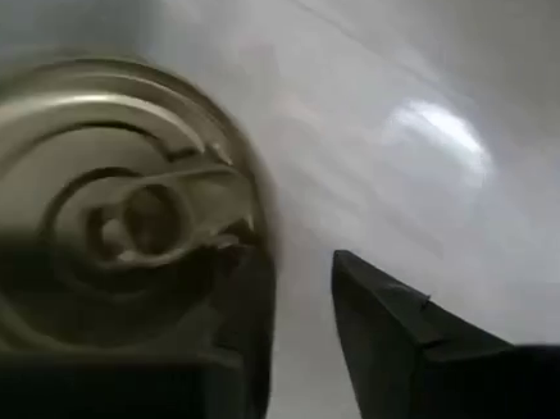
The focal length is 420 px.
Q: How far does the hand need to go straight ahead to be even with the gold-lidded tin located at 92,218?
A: 1.1 cm
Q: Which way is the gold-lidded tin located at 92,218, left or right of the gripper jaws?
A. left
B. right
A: A.
